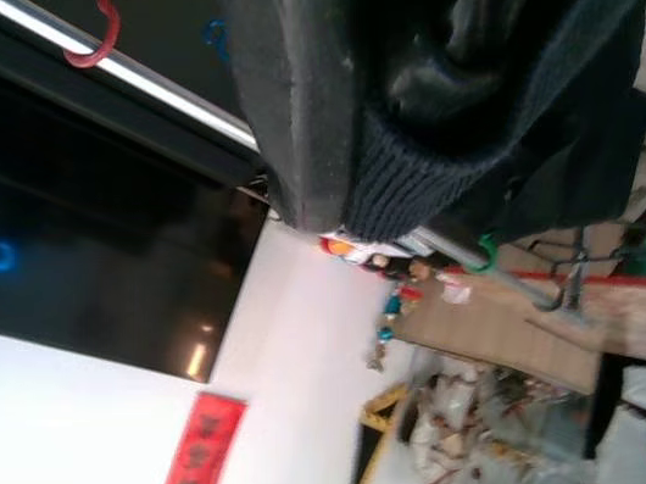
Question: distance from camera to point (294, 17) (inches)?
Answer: 3.5 inches.

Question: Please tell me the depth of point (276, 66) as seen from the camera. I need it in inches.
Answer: 3.7 inches.

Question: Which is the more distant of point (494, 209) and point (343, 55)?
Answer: Point (494, 209).

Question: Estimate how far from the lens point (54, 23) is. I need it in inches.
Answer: 19.3 inches.

